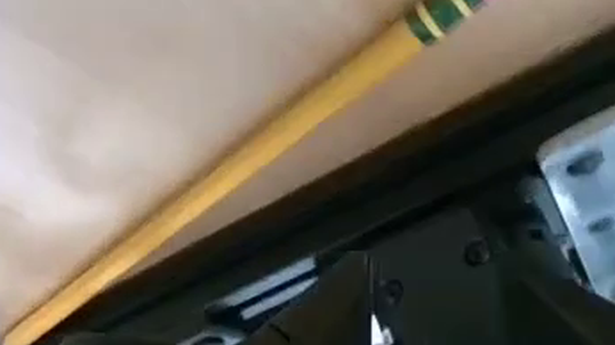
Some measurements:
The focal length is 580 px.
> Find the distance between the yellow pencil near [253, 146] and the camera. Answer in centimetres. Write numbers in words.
thirteen centimetres
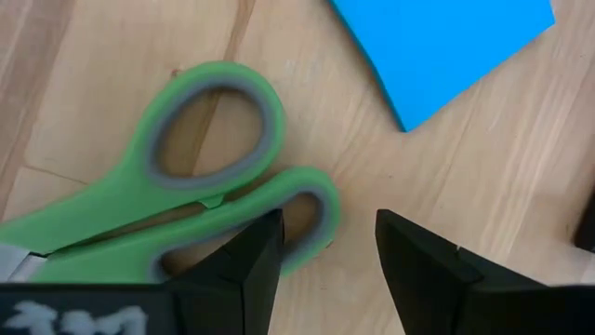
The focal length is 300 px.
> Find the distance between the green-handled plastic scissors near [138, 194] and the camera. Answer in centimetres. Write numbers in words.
nine centimetres
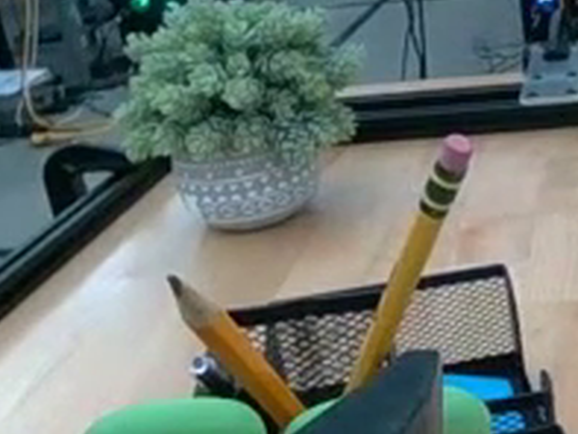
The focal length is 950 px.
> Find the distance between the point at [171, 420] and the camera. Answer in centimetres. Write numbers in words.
sixteen centimetres
